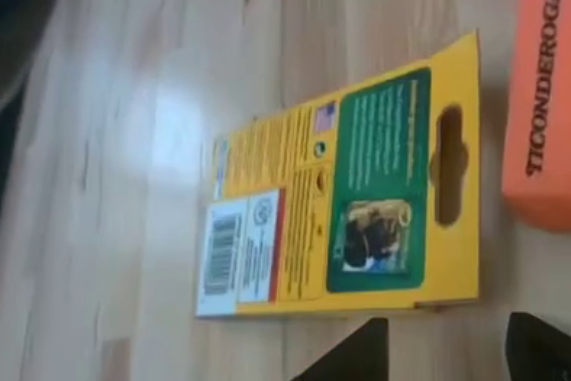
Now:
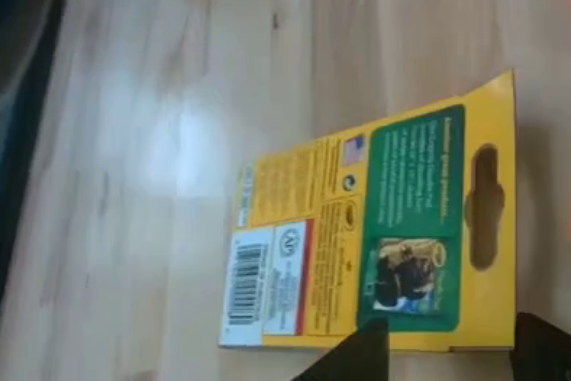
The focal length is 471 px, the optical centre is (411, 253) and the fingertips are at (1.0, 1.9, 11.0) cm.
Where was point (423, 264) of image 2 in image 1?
[390, 224]
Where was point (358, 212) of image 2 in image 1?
[328, 177]
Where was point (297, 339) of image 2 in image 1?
[270, 306]
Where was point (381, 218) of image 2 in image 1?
[351, 182]
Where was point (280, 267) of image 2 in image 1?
[254, 235]
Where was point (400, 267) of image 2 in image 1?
[368, 228]
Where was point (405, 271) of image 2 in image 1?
[373, 232]
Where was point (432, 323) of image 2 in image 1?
[398, 281]
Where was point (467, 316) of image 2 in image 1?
[431, 272]
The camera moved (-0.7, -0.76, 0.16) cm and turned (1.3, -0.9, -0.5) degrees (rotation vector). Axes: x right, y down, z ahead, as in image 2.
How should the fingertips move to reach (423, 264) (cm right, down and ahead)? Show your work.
Match in image 1: (390, 224)
Lens distortion: small
Without the rotation = (390, 224) rotated by (-1.3, 0.9, 0.5) degrees = (398, 235)
Disparity in y = 235 − 264 = -29 px
Pixels from centre = 235 − 253 = -18 px
Depth = (focal length × move down − pixels from centre × move ahead) ÷ disparity = (471 × (-0.76) − (-18) × 0.16) ÷ (-29) = (-357.96 − (-2.88)) ÷ (-29) = -355.08 ÷ (-29) = 12.2 cm
Right of the camera = (x − centre x) × depth ÷ focal length = (423 − 411) × 12.2 ÷ 471 = 0.3 cm
Down from the camera = (y − centre y) × depth ÷ focal length = (264 − 253) × 12.2 ÷ 471 = 0.3 cm
Offset = (right, down, depth) − fingertips = (0.3, 0.3, 12.2) − (1.0, 1.9, 11.0) = (-0.7, -1.6, 1.2) cm
Would closing now pinch that exact spot? no
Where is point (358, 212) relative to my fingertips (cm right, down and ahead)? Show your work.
Match in image 1: (328, 177)
Lens distortion: small
Without the rotation = (328, 177) rotated by (-1.3, 0.9, 0.5) degrees = (336, 187)
Disparity in y = 187 − 212 = -25 px
Pixels from centre = 187 − 253 = -66 px
Depth = (focal length × move down − pixels from centre × move ahead) ÷ disparity = (471 × (-0.76) − (-66) × 0.16) ÷ (-25) = (-357.96 − (-10.56)) ÷ (-25) = -347.4 ÷ (-25) = 13.9 cm
Right of the camera = (x − centre x) × depth ÷ focal length = (358 − 411) × 13.9 ÷ 471 = -1.6 cm
Down from the camera = (y − centre y) × depth ÷ focal length = (212 − 253) × 13.9 ÷ 471 = -1.2 cm
Offset = (right, down, depth) − fingertips = (-1.6, -1.2, 13.9) − (1.0, 1.9, 11.0) = (-2.6, -3.1, 2.9) cm
Would closing now pinch that exact spot? no
